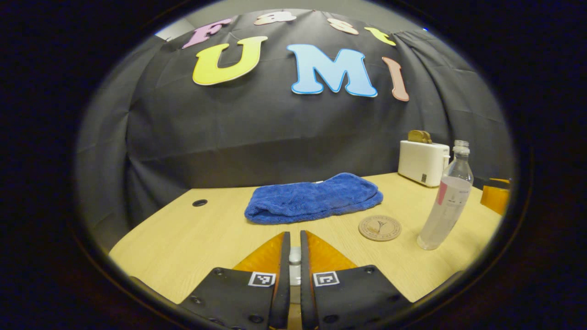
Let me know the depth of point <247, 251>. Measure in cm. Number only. 22.2
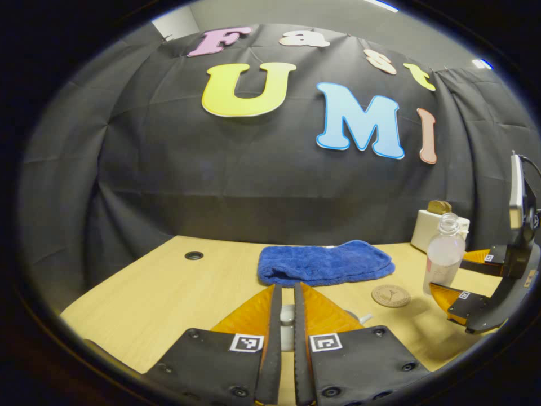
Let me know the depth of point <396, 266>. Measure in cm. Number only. 41.8
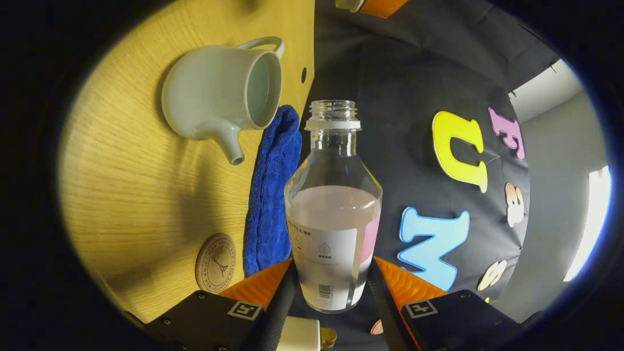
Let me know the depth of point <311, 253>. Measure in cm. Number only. 9.0
